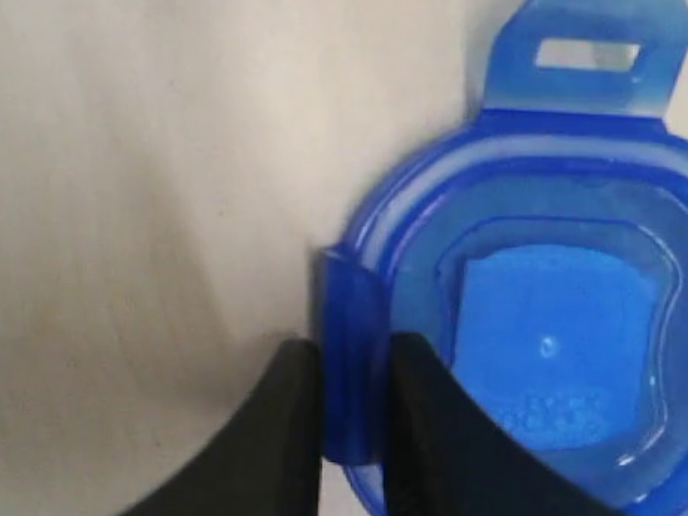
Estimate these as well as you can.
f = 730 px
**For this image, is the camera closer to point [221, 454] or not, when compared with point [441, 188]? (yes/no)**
Yes

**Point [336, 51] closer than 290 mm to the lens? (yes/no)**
Yes

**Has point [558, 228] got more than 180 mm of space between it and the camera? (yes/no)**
No

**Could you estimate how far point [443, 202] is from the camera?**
~130 mm

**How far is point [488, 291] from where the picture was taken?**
~133 mm

